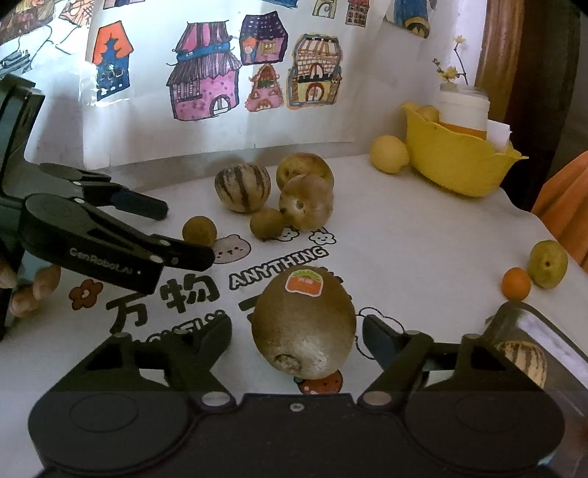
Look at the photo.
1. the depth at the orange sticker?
Around 0.135m.
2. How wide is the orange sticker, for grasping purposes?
I'd say 0.018m.
